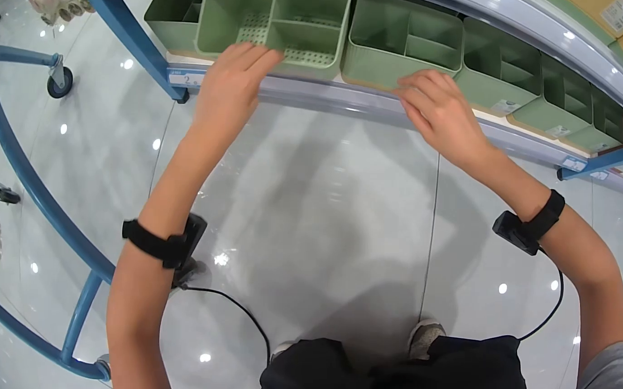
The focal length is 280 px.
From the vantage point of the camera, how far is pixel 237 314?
19.70 inches

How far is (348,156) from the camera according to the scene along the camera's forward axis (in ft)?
1.802

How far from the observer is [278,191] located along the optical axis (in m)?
0.537

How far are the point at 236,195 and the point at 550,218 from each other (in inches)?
20.13

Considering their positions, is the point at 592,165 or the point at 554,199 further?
the point at 592,165

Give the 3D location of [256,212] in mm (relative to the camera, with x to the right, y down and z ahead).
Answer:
(-106, 35, 530)

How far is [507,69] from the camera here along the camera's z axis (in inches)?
13.84

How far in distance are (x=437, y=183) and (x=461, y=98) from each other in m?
0.314

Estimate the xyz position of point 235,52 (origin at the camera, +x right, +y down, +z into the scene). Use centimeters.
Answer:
(-7.6, -13.4, 23.6)

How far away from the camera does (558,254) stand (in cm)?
21.1

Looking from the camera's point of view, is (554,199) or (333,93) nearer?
(554,199)

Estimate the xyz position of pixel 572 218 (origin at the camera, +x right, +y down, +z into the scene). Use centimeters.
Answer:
(27.3, 3.1, 19.8)

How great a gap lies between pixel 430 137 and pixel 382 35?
236 millimetres

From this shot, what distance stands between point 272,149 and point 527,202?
1.483ft

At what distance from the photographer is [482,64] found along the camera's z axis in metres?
0.393

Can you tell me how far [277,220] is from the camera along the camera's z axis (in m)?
0.527

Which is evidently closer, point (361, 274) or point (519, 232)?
point (519, 232)

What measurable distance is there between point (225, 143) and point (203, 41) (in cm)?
13.6

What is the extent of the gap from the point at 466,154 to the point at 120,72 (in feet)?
2.633

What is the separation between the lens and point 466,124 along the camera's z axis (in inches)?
10.02

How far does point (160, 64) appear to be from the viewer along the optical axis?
41.1 centimetres

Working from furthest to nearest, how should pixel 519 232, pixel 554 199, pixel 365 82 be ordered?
pixel 365 82
pixel 519 232
pixel 554 199

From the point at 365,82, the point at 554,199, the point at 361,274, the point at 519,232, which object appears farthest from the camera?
the point at 361,274
